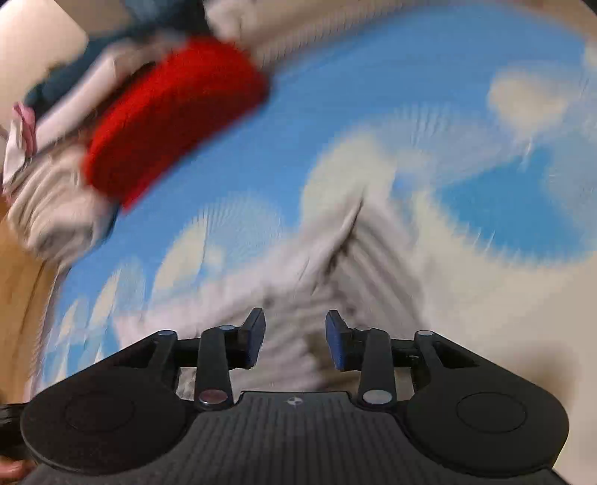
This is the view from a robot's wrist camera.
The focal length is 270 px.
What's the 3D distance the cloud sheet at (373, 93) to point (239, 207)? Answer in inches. The segment joining the cloud sheet at (373, 93) and point (239, 207) has a length of 13 inches.
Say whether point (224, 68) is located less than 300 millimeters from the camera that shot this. no
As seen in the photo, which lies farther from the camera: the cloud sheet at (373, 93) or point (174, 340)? Out of the cloud sheet at (373, 93) and point (174, 340), the one further from the camera is the cloud sheet at (373, 93).
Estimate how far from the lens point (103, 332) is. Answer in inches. The range from the camera to point (103, 332) is 19 inches.
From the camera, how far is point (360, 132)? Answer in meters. Relative to the camera, point (360, 132) sits at a depth of 0.39 meters.
